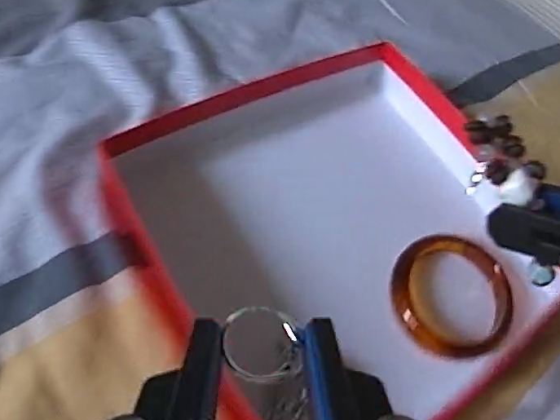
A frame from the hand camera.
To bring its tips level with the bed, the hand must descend 9.9 cm.
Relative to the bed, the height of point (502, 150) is 9.9 cm.
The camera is 22.4 cm above the bed.
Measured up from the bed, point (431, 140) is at 0.0 cm.
